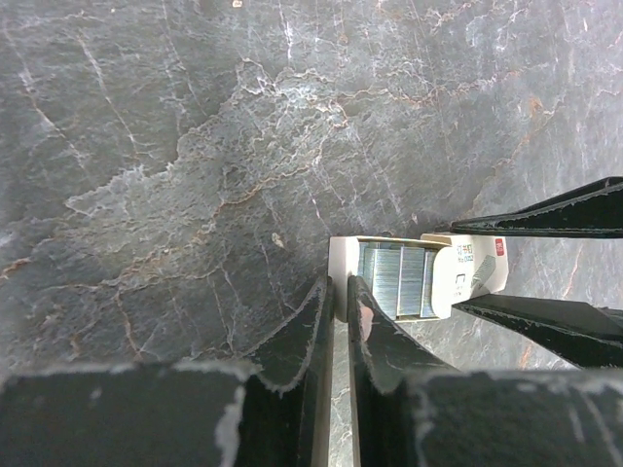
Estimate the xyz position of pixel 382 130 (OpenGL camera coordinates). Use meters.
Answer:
(0.029, 0.042, -0.172)

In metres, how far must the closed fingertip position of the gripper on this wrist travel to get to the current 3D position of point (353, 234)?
0.02

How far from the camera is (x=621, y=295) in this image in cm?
38.8

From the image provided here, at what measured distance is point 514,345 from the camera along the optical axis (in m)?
0.25

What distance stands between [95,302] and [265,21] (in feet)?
0.32

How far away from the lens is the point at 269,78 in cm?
13.8

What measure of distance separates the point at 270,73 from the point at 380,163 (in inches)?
2.28

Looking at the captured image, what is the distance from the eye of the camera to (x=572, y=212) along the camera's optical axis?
144 mm

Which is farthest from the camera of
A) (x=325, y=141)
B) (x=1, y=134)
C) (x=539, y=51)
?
(x=539, y=51)

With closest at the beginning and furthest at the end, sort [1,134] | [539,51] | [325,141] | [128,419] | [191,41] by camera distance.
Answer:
[128,419]
[1,134]
[191,41]
[325,141]
[539,51]

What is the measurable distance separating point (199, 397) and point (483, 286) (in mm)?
179

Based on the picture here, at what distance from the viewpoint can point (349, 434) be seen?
16.3 centimetres

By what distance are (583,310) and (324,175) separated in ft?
0.39

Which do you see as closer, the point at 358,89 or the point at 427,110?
the point at 358,89

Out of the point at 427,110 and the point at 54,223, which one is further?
the point at 427,110

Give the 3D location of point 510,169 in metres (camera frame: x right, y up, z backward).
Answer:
(0.118, 0.038, -0.241)

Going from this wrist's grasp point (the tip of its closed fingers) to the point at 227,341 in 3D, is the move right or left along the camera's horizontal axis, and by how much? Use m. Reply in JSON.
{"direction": "left", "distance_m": 0.036}

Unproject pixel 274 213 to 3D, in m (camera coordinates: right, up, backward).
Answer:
(-0.012, 0.007, -0.140)

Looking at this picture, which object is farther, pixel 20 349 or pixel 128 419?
pixel 20 349

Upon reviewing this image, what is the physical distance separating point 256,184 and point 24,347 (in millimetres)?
73

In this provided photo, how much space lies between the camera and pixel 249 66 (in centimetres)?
13.4

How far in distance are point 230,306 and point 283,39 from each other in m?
0.09

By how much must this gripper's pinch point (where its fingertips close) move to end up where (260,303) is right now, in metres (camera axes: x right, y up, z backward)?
(-0.026, -0.003, 0.011)

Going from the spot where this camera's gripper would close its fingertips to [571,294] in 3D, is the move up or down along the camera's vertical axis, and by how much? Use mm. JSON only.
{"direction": "down", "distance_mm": 27}

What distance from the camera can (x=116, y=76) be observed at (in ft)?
0.36

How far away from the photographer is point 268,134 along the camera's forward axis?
0.453ft

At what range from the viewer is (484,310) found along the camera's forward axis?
17.5 centimetres
